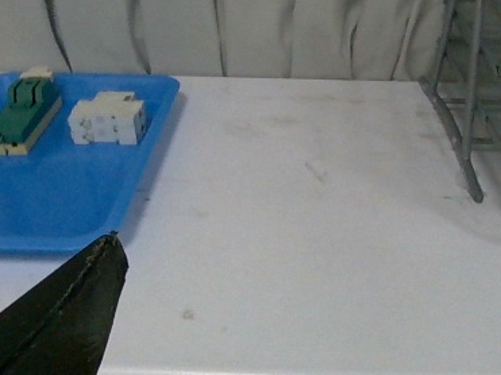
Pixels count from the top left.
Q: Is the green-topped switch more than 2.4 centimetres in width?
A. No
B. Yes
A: B. Yes
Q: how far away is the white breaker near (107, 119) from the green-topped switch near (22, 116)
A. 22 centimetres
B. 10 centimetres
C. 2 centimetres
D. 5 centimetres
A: B. 10 centimetres
